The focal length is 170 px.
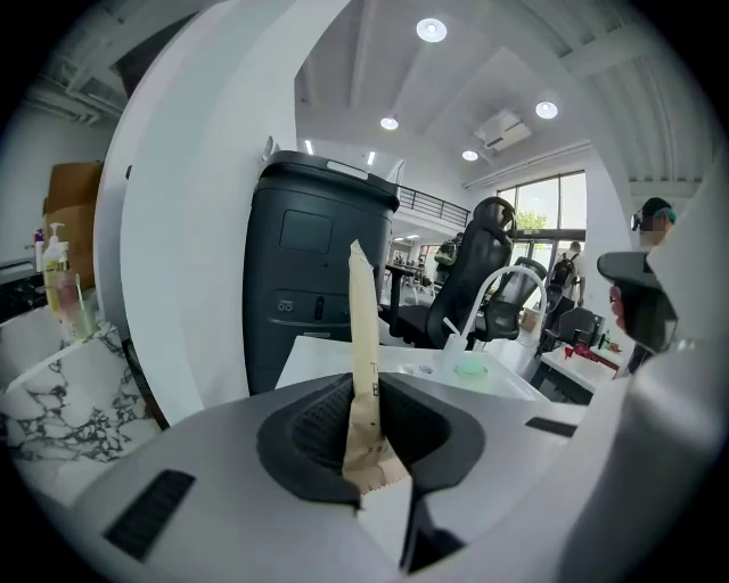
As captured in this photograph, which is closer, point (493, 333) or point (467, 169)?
point (493, 333)

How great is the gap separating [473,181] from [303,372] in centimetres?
704.8

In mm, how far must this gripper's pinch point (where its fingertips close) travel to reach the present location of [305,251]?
484

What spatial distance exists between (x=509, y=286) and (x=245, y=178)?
1392mm

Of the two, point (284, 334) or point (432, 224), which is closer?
point (284, 334)

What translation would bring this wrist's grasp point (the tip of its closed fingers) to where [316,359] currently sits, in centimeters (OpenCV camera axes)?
(-12.8, 11.2, 28.3)

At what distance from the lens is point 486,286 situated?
40.7 centimetres

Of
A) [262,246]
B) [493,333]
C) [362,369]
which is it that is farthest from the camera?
[493,333]

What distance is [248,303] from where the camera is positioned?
1.631ft

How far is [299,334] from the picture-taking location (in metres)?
0.571

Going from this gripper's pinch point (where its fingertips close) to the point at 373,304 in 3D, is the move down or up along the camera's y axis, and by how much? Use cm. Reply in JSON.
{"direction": "up", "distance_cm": 4.4}

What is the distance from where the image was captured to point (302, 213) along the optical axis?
1.583 ft

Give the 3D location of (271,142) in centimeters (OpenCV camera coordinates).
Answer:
(-97.2, -154.4, 131.6)

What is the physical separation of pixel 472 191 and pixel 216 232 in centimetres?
741.1

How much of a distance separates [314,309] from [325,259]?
17.5cm

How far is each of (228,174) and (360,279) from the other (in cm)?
39.1

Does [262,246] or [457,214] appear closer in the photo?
[262,246]

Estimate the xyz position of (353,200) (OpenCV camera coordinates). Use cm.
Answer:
(-3.9, -30.1, 53.2)

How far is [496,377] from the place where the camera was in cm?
44.2

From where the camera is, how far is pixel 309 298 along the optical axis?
558 millimetres

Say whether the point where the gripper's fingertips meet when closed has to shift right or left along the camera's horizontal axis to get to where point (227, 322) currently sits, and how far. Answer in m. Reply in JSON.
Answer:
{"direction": "left", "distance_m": 0.368}

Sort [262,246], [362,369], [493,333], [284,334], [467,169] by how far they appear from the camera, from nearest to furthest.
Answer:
1. [362,369]
2. [262,246]
3. [284,334]
4. [493,333]
5. [467,169]

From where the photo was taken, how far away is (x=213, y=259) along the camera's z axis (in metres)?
0.290

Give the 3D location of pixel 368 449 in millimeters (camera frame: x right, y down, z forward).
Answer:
(2, 100, 86)

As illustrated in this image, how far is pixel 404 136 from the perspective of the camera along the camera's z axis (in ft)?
13.719

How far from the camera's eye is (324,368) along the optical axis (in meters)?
0.372

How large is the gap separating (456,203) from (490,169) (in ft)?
5.664
